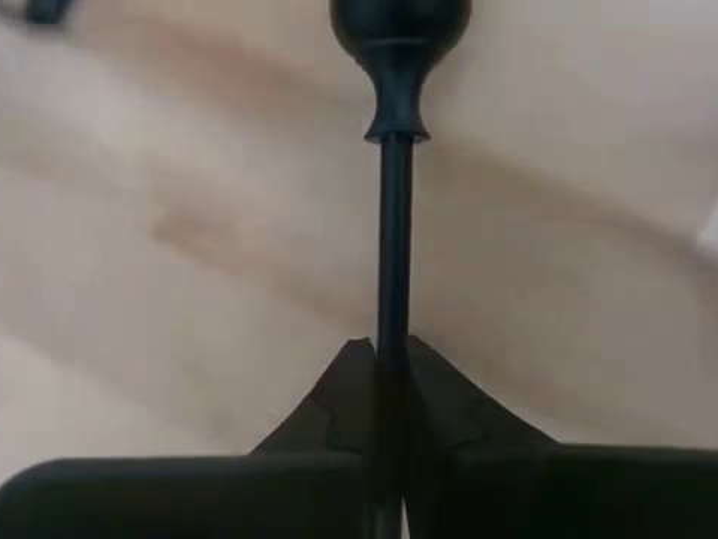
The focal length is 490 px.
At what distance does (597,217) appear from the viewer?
0.317 ft

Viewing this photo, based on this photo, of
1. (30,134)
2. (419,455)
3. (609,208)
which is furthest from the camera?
(30,134)

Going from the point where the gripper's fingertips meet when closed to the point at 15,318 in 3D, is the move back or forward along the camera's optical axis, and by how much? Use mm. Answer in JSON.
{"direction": "forward", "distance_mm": 23}

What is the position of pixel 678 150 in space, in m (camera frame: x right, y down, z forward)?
(0.059, -0.022, 0.092)

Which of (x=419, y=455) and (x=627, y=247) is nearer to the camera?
(x=419, y=455)

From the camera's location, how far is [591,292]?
0.099 m

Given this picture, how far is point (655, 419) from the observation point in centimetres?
10.0

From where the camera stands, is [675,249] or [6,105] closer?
[675,249]

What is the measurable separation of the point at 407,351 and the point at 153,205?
71mm

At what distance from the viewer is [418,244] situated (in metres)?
0.105

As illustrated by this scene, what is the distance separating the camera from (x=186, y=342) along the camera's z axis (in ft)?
0.394

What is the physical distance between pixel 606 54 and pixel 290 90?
0.203ft

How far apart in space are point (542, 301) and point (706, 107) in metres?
0.045

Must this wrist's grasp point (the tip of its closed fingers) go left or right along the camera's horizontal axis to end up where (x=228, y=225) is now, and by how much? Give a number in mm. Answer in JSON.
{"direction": "left", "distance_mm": 36}

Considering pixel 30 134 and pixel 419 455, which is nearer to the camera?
pixel 419 455

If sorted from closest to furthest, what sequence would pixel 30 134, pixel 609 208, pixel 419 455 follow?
pixel 419 455 < pixel 609 208 < pixel 30 134

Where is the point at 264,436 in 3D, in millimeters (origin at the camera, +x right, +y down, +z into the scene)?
(-24, 42, 120)

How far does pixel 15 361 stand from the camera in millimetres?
136

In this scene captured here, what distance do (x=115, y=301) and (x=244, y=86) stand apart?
0.064 metres

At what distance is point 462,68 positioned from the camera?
9.7 cm

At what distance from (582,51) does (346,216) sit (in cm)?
5.5

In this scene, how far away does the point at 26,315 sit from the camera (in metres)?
0.131

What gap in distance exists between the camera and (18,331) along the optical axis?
13.3 centimetres

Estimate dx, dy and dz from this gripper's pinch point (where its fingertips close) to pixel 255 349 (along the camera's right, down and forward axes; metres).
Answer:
(-0.030, 0.000, 0.007)

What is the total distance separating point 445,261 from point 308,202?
0.106 ft

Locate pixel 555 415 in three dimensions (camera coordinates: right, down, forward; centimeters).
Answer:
(4.1, 3.1, 10.4)

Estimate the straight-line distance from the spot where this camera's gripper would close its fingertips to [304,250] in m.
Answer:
0.029
